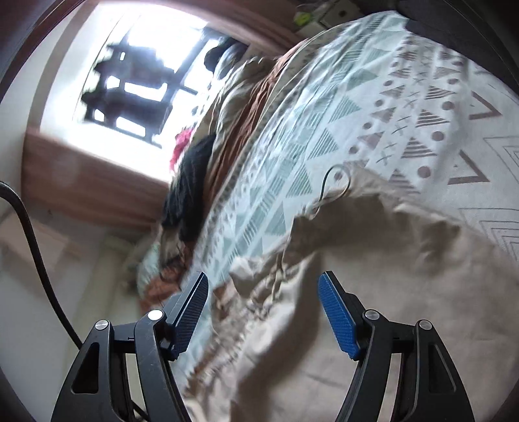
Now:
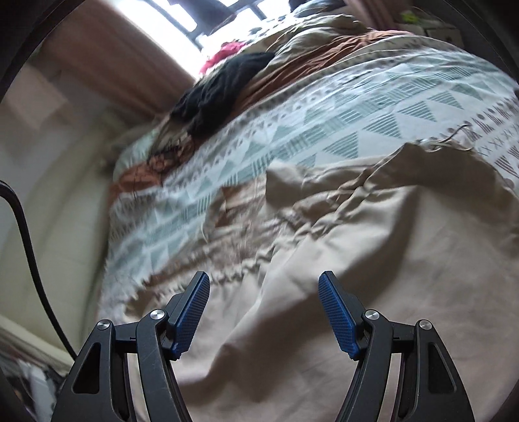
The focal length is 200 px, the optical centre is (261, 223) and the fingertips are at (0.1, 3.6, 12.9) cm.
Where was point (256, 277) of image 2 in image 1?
[243, 352]
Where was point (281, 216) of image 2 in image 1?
[246, 306]
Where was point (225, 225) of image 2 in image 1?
[224, 319]
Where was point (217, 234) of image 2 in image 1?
[220, 327]
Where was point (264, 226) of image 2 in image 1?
[240, 315]
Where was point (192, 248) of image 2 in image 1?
[211, 341]
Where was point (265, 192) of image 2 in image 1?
[236, 288]
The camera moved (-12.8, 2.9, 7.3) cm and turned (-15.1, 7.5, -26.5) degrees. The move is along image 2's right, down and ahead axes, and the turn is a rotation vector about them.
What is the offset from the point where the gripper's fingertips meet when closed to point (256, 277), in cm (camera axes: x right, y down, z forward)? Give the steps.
In image 1: (243, 352)
Lens distortion: too large to triangulate
Estimated depth ≈ 23.1 cm
Right of the camera ≈ -0.6 cm
Down from the camera ≈ 6.5 cm
Offset = (right, down, depth) − fingertips = (-0.6, 6.5, 23.1) − (0.1, 3.6, 12.9) = (-0.7, 2.9, 10.2) cm
Would closing now pinch that exact spot? no
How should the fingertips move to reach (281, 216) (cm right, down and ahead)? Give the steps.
In image 1: (246, 306)
Lens distortion: small
Without the rotation = (246, 306) rotated by (15.1, -7.5, 26.5) degrees = (199, 232)
Shift in x = 199 − 281 = -82 px
Pixels from centre = 199 − 261 = -62 px
Depth = (focal length × move right − pixels from centre × move ahead) ÷ shift = (200 × (-12.8) − (-62) × 7.3) ÷ (-82) = (-2560 − (-452.6)) ÷ (-82) = -2107.4 ÷ (-82) = 25.7 cm
Right of the camera = (x − centre x) × depth ÷ focal length = (281 − 261) × 25.7 ÷ 200 = 2.6 cm
Down from the camera = (y − centre y) × depth ÷ focal length = (216 − 223) × 25.7 ÷ 200 = -0.9 cm
Offset = (right, down, depth) − fingertips = (2.6, -0.9, 25.7) − (0.1, 3.6, 12.9) = (2.5, -4.5, 12.8) cm
Would closing now pinch that exact spot? no
